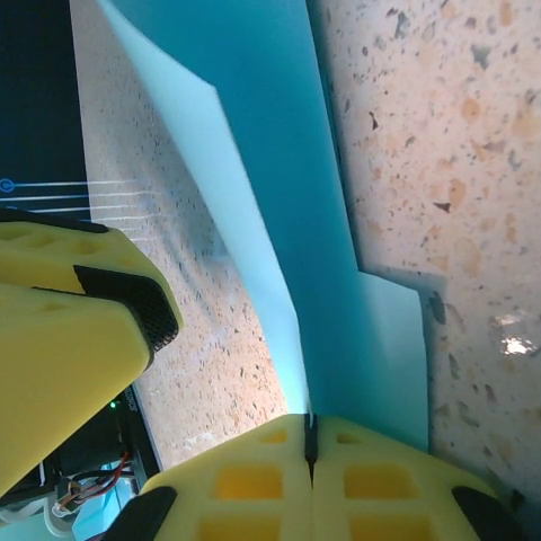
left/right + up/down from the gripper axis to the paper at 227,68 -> 2 cm left, then 7 cm up
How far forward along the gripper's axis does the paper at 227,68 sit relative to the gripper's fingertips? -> 4 cm
